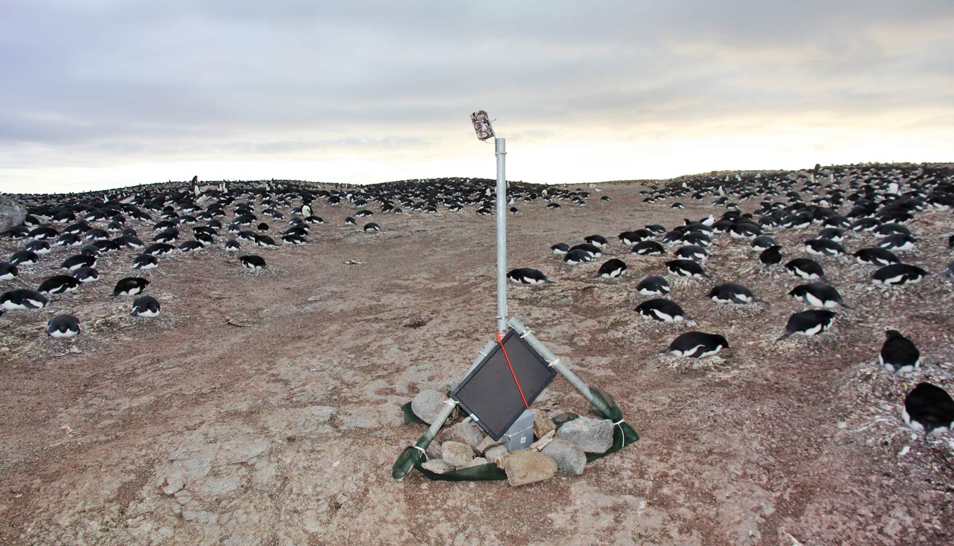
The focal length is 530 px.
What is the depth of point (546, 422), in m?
6.26
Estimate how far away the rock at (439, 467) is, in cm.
558.2
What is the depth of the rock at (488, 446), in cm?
592.2
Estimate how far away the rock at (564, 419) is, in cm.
657.4
